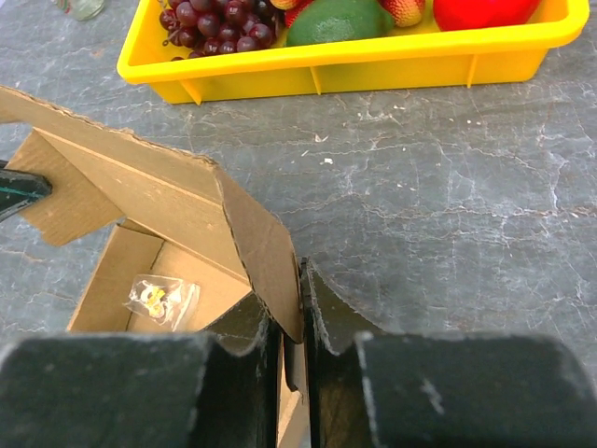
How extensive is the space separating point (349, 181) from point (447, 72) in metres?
0.115

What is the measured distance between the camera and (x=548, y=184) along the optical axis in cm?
26.0

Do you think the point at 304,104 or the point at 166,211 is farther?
the point at 304,104

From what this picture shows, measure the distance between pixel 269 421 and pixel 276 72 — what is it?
0.949 ft

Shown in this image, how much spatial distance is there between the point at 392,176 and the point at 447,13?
0.439ft

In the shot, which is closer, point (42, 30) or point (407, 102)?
point (407, 102)

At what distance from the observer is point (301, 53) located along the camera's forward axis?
0.921ft

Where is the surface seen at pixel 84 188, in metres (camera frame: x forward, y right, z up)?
(0.232, -0.136, 0.023)

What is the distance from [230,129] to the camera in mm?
355

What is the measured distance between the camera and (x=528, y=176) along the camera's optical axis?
266 mm

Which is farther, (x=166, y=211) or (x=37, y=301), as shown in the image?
(x=37, y=301)

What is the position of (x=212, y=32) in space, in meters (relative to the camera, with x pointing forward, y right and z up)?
(0.343, -0.080, 0.182)

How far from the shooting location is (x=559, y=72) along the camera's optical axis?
0.940 ft

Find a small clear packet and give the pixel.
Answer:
(161,299)

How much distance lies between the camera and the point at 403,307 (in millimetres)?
258

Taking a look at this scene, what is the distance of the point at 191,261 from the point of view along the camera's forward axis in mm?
297

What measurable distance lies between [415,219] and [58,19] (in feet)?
1.852

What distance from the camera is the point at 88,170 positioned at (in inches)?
8.31
